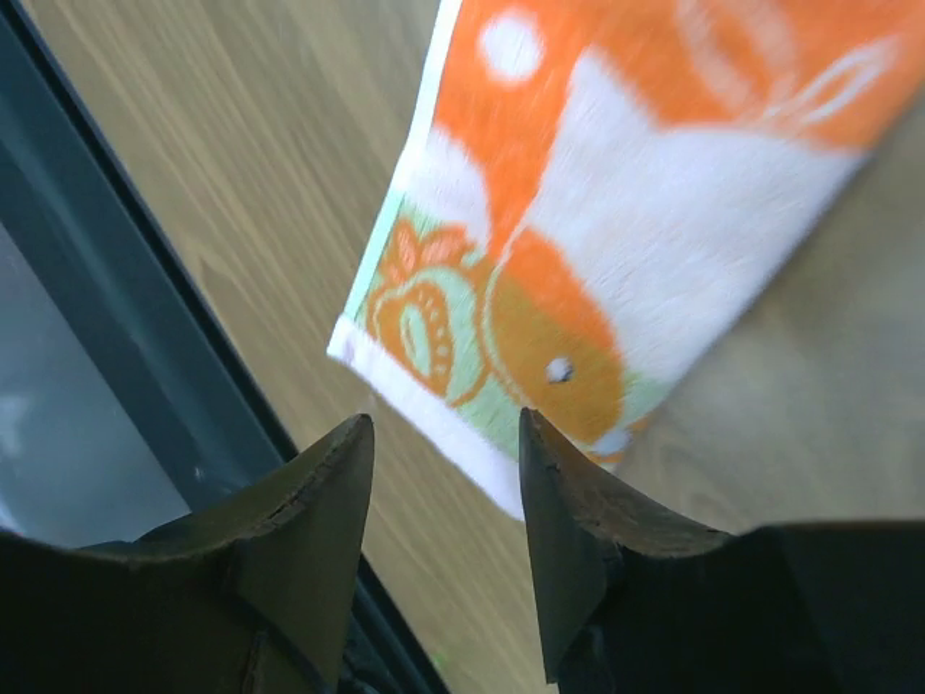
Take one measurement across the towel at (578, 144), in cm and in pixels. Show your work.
Actual span ≈ 12.6 cm
Edges: (435, 27), (758, 291)
Apparent span = sqrt((758 - 435)^2 + (291 - 27)^2) = 417 px
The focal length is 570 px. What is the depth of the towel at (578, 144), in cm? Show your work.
Depth = focal length * actual span / apparent span = 570 * 12.6 / 417 = 17.2 cm
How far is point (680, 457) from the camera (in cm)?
19.4
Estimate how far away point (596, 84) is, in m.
0.159
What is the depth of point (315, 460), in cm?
10.7
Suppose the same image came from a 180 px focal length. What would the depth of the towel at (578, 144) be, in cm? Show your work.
Depth = focal length * actual span / apparent span = 180 * 12.6 / 417 = 5.4 cm
